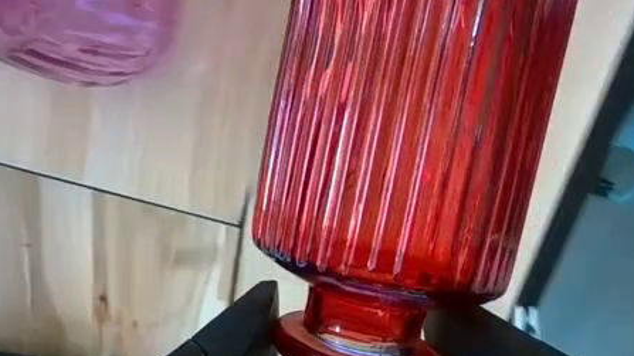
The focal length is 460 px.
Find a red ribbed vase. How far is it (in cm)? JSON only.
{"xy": [406, 135], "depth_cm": 7.7}
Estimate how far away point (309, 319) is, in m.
0.088
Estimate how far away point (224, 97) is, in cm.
23.5
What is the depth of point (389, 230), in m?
0.077
